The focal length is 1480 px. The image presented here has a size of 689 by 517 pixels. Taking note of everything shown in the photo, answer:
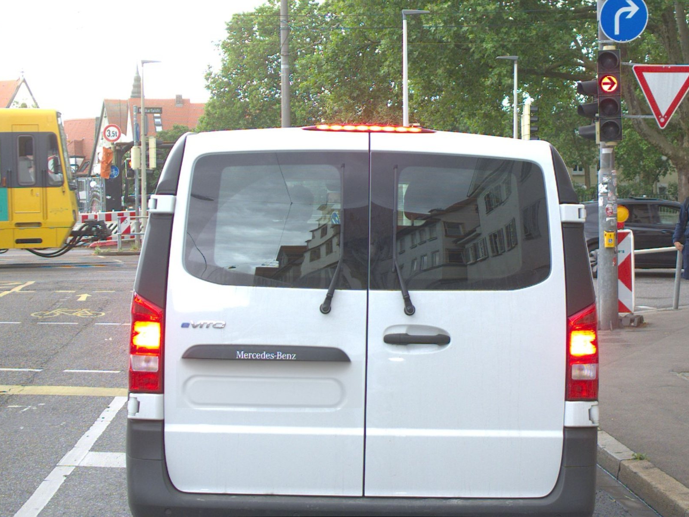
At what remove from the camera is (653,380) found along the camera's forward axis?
1288 centimetres

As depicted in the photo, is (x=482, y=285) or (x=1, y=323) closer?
(x=482, y=285)

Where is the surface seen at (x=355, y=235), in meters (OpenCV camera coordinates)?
(0.04, -0.08, 5.49)

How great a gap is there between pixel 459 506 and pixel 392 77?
143 ft

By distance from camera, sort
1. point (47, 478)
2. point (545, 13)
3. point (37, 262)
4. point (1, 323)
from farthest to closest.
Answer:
point (545, 13), point (37, 262), point (1, 323), point (47, 478)

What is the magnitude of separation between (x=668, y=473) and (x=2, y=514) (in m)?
3.72

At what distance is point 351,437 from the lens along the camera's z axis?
5479 millimetres

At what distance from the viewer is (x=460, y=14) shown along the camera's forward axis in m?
42.1

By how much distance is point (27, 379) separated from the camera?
42.3 feet

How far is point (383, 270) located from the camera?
5482 mm

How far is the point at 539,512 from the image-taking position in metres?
5.49

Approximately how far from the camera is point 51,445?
957 centimetres

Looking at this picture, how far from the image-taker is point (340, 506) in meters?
5.48

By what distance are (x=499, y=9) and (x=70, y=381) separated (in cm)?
3024

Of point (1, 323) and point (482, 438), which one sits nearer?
point (482, 438)

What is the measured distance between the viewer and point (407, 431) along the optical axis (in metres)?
5.44

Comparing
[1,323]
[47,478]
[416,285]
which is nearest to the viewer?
[416,285]

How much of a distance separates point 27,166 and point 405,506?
27.2 metres

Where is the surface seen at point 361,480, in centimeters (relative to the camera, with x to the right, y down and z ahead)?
(6, 82, 547)

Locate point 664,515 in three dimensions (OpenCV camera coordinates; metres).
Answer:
(1.69, 1.35, 7.83)

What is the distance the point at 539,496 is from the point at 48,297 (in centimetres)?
1755

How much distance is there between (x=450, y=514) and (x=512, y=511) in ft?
0.76

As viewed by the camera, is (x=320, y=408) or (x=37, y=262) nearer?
(x=320, y=408)
